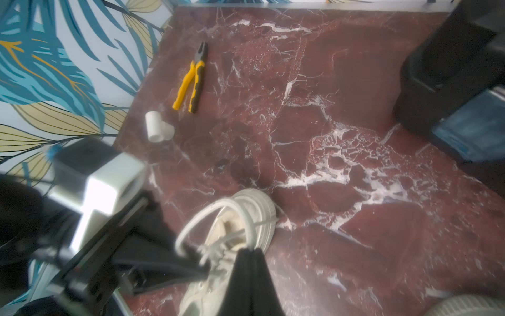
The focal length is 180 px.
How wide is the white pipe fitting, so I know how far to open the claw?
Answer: 54 millimeters
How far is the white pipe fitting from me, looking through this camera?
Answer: 407 millimeters
